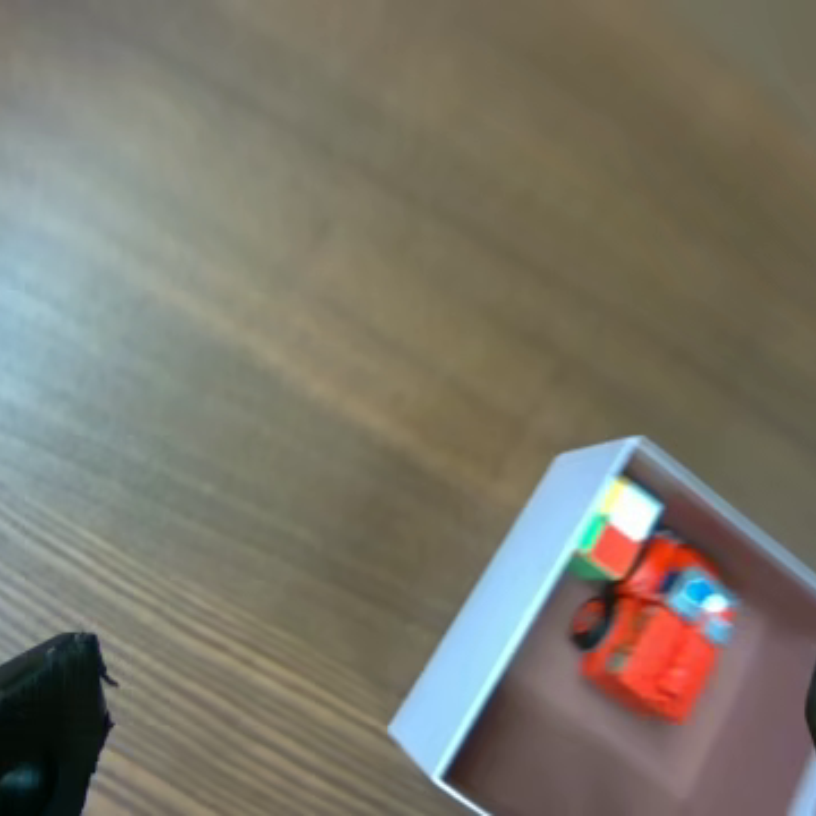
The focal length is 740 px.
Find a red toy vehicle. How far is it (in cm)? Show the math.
Position in the image: (653, 626)
Opposite edges: (603, 592), (715, 659)
Size in pixels = √((715 - 603)² + (659 - 592)²) = 131 px
True size ≈ 6.9 cm
Distance = focal length × true size / size in pixels = 740 × 6.9 / 131 = 39.0 cm
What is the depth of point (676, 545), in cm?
43.2
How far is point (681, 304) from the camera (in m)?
0.509
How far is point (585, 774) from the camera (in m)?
0.430
